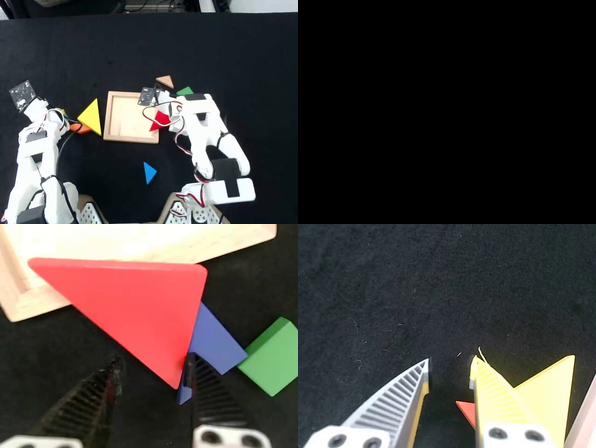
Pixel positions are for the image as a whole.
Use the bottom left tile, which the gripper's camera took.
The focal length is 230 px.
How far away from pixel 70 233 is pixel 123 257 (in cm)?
2.4

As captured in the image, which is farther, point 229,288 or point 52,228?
point 229,288

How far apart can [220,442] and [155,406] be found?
0.241 feet

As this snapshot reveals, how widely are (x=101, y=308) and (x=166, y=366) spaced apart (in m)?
0.05

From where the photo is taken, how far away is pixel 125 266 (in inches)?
3.44

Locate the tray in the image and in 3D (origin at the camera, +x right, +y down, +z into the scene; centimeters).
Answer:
(4,289), at (-6.1, -2.0, 9.9)

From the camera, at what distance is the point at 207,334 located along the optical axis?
12.0 centimetres

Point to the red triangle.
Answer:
(134, 309)

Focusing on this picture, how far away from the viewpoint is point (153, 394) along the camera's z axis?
14.3 cm

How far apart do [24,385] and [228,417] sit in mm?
103

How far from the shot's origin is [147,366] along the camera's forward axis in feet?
0.40

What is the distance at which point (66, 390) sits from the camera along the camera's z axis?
0.13 m

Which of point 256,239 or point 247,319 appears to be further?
point 247,319

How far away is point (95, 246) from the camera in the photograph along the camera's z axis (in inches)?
3.99

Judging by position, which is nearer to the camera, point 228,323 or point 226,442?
point 226,442

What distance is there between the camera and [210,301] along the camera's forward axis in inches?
4.86

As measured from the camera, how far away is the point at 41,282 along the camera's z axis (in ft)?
0.34

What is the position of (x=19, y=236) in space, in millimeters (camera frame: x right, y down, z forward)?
(-53, -41, 94)

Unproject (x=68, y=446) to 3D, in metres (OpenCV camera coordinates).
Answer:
(-0.025, 0.035, 0.074)
